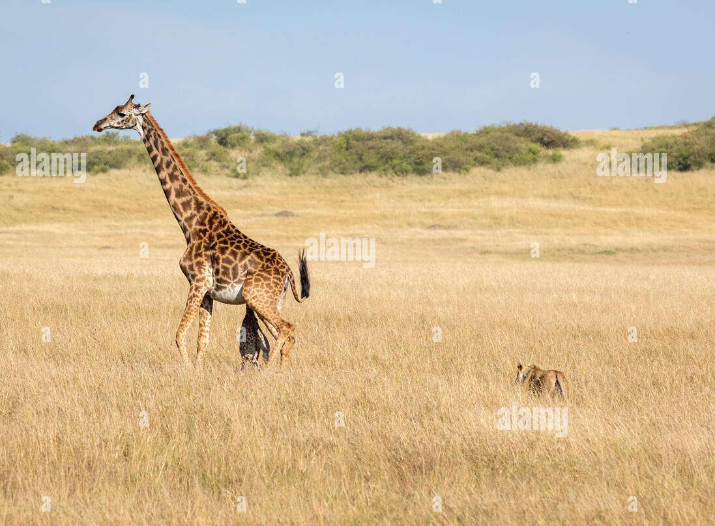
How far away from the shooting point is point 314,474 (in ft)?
34.1

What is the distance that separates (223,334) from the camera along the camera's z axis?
21828 millimetres

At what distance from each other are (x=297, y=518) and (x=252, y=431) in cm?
346

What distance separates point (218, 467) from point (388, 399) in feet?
12.2

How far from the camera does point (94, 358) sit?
18.4 metres

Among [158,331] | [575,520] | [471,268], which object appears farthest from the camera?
[471,268]

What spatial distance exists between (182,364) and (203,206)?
2125mm

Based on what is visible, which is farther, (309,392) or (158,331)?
(158,331)

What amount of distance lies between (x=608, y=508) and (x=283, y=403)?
223 inches

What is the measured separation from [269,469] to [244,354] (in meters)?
6.69

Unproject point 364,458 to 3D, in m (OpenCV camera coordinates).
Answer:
(0.05, 1.46, 11.29)

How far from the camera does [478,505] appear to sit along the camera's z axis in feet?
30.7

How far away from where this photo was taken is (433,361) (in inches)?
732

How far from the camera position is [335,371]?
17360 millimetres

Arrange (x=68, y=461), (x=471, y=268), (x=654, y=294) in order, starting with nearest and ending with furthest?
(x=68, y=461) → (x=654, y=294) → (x=471, y=268)

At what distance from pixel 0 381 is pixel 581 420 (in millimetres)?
6272

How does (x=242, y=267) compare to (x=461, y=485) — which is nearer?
(x=461, y=485)

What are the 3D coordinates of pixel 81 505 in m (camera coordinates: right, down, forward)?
(-1.69, 1.49, 9.23)

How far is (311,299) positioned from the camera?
3097 centimetres

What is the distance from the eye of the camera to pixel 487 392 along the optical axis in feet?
49.7

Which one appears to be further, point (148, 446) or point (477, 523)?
point (148, 446)

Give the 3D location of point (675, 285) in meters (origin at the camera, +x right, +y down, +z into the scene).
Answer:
(7.78, 0.54, 37.09)

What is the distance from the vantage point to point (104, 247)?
70446 millimetres
